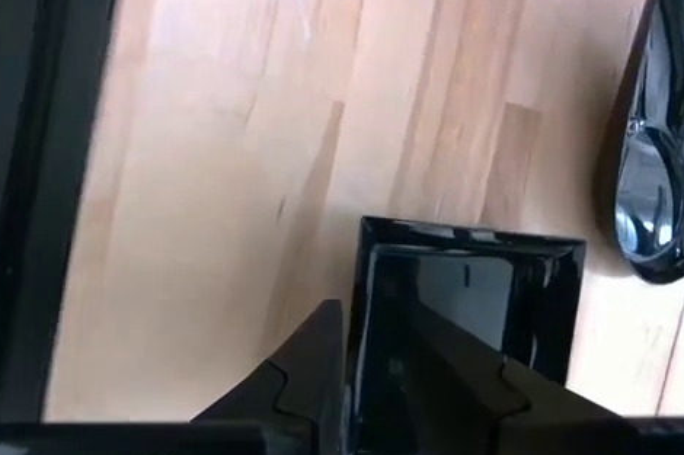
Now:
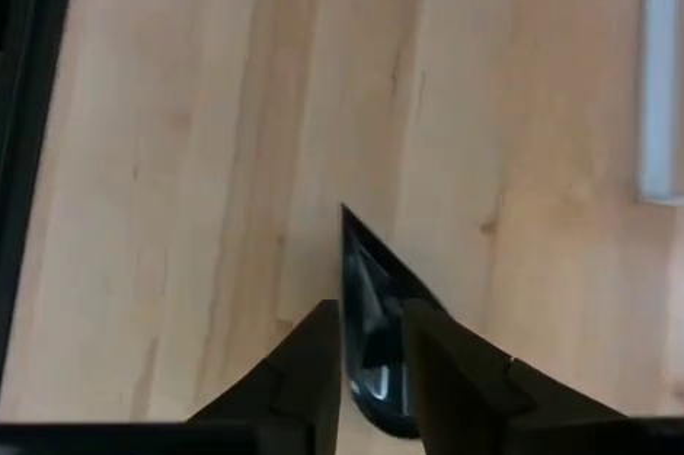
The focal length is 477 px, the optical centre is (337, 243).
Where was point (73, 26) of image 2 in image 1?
out of view
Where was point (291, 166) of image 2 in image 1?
out of view
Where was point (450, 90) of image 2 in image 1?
out of view
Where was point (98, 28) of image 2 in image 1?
out of view
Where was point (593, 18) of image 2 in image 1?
out of view
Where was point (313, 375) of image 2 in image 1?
on the gripper
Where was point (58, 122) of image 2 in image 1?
out of view
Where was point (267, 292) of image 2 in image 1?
[500, 59]
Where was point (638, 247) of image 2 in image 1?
out of view
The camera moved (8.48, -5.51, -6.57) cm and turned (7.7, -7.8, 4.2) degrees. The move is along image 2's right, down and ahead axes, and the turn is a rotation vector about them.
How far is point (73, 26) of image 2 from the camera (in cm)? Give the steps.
Same point in image 1: out of view, so can't triangulate
Depth ≈ 18.2 cm
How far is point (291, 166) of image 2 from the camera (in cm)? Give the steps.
Same point in image 1: out of view, so can't triangulate
Depth ≈ 19.3 cm
